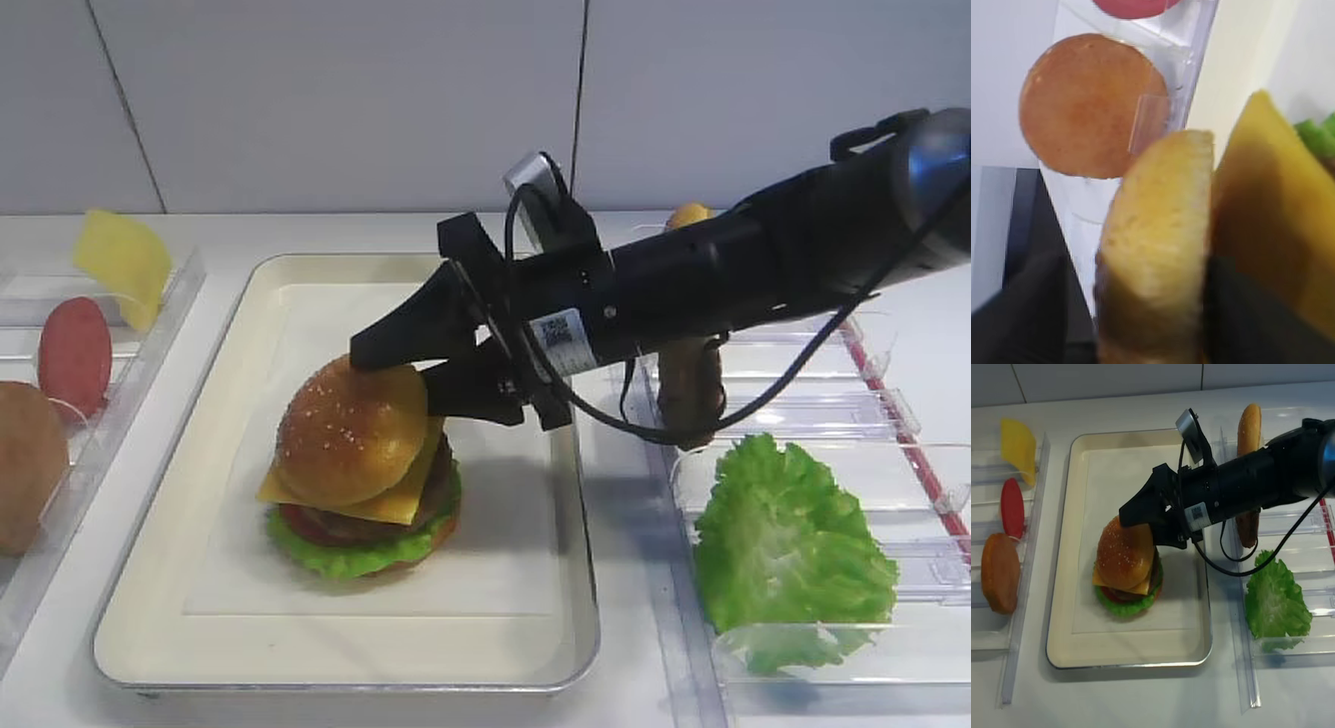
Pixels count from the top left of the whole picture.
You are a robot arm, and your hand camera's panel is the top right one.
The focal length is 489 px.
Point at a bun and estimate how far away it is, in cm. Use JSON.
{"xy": [1153, 333], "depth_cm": 10.9}
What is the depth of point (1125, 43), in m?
0.300
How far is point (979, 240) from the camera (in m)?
1.133
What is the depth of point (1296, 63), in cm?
21.7
